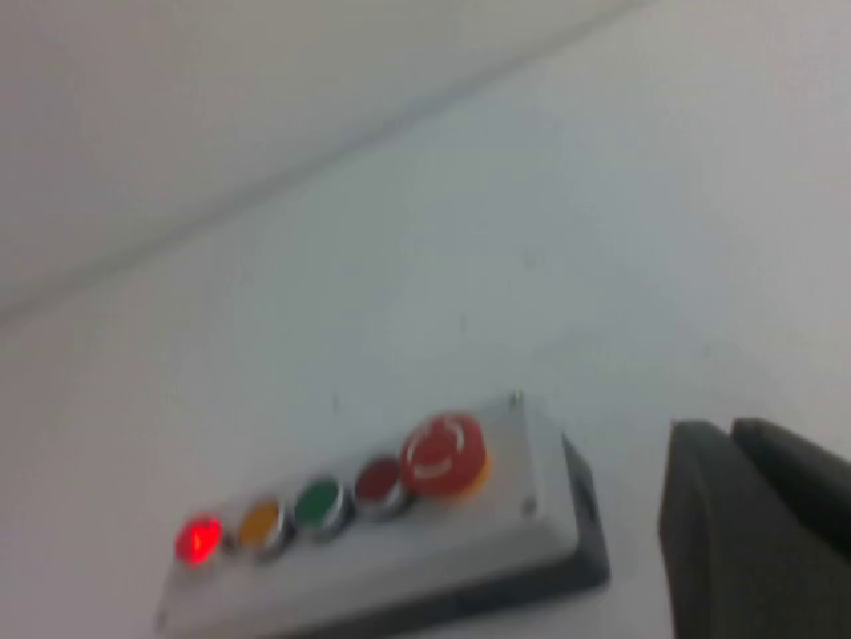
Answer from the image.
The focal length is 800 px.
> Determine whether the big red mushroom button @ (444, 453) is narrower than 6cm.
yes
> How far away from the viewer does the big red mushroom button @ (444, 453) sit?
324mm
